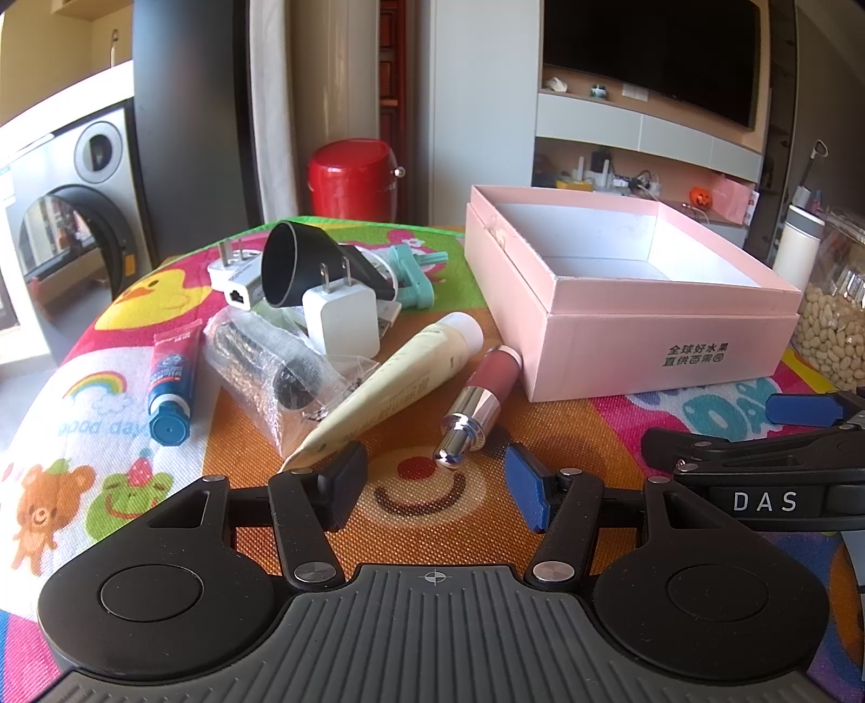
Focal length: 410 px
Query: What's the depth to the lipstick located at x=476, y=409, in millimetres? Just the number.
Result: 171
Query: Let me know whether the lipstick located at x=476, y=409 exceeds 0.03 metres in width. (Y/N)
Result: N
